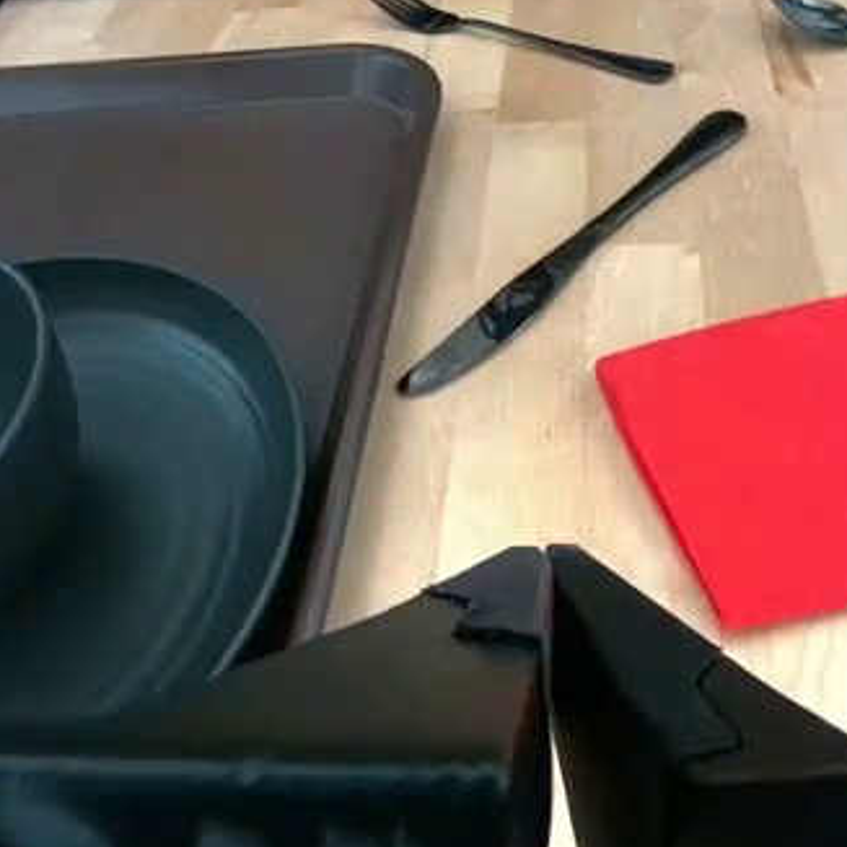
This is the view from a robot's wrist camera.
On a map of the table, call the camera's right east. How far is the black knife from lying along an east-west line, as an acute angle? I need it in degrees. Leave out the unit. 46
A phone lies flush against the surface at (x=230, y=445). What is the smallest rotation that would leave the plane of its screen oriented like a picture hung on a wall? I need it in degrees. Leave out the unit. 75
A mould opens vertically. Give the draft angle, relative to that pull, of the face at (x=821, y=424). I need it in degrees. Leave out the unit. 88
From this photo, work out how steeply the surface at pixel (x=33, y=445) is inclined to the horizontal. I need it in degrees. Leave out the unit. 80
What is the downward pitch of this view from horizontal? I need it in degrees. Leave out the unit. 50
